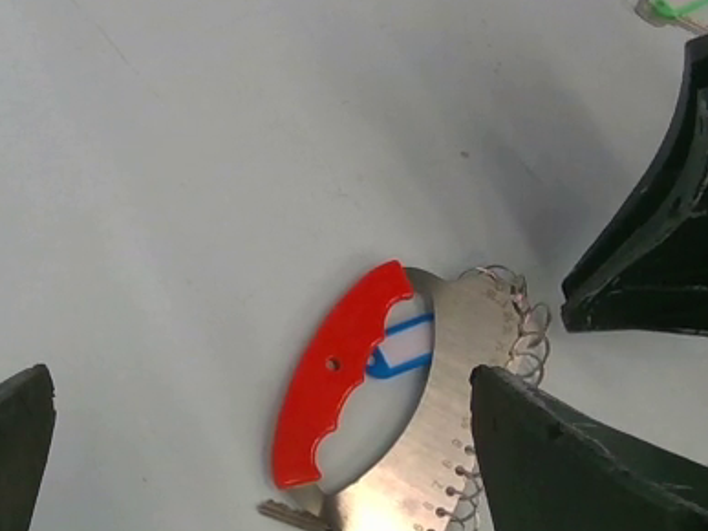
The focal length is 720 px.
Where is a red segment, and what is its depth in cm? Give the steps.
Location: (330, 368)
Edge pixels: (276, 485), (389, 262)
Apparent size = √((389 − 276)² + (485 − 262)²) = 250 px
Physical size ≈ 11.8 cm
Distance from the camera = focal length × physical size / apparent size = 720 × 11.8 / 250 = 34.0 cm
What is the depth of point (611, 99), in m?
0.39
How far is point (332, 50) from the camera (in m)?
0.39
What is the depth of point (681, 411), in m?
0.34
